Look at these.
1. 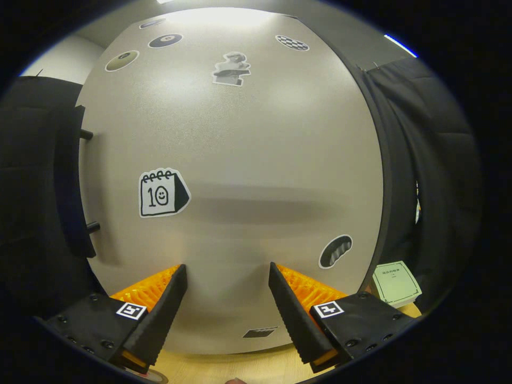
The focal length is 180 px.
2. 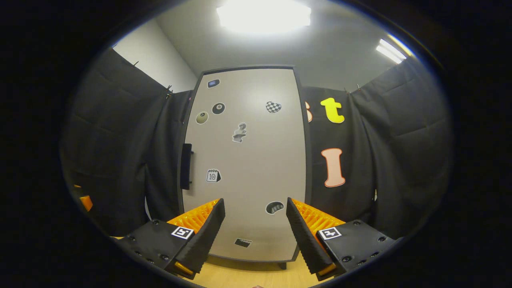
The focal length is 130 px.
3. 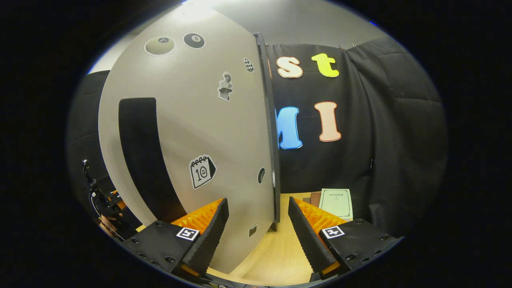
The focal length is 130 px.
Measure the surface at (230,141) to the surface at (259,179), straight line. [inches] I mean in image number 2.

My estimate is 5.6 in.

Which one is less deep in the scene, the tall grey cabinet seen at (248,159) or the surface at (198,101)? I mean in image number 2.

The tall grey cabinet seen at (248,159) is closer.

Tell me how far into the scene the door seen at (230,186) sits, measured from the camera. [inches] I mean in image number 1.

The door seen at (230,186) sits about 5.5 in away.

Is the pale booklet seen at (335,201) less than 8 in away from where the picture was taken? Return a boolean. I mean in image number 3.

False

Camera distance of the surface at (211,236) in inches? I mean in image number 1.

It's roughly 5.5 in from the lens.

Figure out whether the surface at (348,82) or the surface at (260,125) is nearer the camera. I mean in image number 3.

The surface at (260,125), it seems.

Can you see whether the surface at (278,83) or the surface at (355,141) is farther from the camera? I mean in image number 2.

The surface at (355,141) sits farther back.

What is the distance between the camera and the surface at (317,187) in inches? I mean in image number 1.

About 6.3 in.

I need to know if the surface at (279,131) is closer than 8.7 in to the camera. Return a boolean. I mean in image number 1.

True

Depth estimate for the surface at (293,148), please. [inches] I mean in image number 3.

32.2 in.

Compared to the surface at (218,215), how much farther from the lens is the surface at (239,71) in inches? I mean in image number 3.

My estimate is 4.8 in.

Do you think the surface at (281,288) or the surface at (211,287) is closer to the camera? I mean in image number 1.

Should be the surface at (281,288).

